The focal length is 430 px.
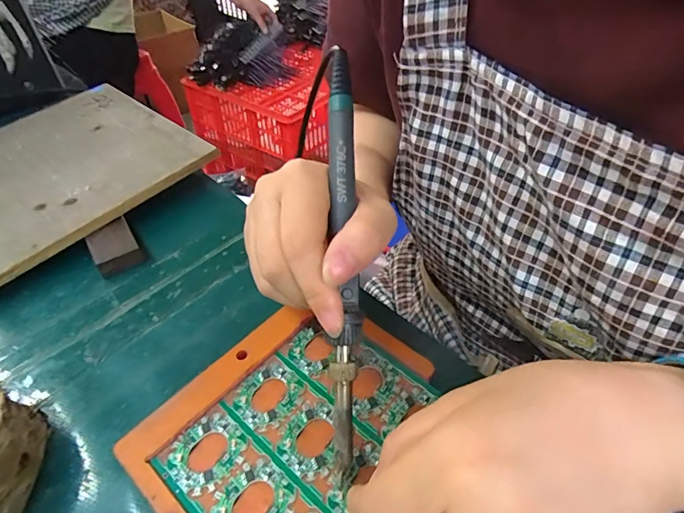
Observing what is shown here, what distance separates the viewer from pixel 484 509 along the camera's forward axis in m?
0.126

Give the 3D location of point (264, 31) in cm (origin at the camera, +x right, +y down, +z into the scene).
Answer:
(-22.2, -64.8, 124.8)

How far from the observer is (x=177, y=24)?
6.053 ft

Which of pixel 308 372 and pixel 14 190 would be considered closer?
pixel 308 372

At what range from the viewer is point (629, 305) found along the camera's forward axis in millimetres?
173

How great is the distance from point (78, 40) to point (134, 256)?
1.032m

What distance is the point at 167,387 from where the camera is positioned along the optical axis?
24.6 cm

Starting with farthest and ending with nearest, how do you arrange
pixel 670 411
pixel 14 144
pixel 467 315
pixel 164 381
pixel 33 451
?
pixel 14 144, pixel 467 315, pixel 164 381, pixel 33 451, pixel 670 411

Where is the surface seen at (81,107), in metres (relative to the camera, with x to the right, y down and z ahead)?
(-0.258, -0.148, 0.428)

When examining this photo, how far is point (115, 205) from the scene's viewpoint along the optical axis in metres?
0.322

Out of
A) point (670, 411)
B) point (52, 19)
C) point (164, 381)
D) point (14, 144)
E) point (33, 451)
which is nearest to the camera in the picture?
point (670, 411)

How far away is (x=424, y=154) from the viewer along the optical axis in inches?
9.32

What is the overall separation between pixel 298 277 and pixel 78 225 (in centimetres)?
20.7

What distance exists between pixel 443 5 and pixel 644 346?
173 mm

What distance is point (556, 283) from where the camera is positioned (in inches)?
8.01

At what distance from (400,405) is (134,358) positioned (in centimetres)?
15.9

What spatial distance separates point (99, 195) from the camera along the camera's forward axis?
1.089 feet

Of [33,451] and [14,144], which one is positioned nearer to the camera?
[33,451]

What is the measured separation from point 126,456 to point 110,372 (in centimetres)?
6.3

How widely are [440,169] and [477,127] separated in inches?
1.25

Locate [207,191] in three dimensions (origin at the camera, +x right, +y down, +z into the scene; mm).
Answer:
(-115, -55, 367)

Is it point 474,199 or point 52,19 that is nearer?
point 474,199

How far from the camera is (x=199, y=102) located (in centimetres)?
133.6
